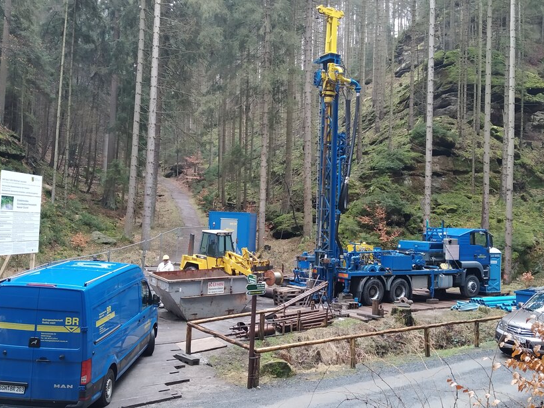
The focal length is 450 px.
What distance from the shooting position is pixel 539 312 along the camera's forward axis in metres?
9.99

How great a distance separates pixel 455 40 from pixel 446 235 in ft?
110

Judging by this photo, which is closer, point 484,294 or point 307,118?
point 484,294

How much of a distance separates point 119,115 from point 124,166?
3237 mm

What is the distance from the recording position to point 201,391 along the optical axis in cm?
785

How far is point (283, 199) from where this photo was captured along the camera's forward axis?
1138 inches

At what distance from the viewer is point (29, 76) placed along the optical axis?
3051cm

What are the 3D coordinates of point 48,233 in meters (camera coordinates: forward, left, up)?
(21.55, 10.50, -1.39)

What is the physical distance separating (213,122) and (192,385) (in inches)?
1501

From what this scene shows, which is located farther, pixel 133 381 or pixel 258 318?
pixel 258 318

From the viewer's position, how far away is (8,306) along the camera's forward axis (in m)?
6.63

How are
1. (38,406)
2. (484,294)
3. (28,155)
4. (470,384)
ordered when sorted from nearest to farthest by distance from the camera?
(38,406)
(470,384)
(484,294)
(28,155)

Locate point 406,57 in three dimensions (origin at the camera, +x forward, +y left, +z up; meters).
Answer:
(47.11, -14.33, 15.61)

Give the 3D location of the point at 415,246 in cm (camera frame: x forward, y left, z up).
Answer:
(1729, -560, -167)

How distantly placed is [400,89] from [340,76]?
94.9 ft

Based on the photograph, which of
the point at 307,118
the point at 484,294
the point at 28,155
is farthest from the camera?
the point at 28,155

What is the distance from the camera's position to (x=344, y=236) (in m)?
23.1

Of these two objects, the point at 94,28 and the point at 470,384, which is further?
the point at 94,28

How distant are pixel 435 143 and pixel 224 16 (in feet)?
50.1

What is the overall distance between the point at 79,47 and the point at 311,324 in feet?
89.1

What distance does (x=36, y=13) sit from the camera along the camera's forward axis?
1247 inches

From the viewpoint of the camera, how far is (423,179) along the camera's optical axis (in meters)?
27.3

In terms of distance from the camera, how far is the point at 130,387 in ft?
26.1
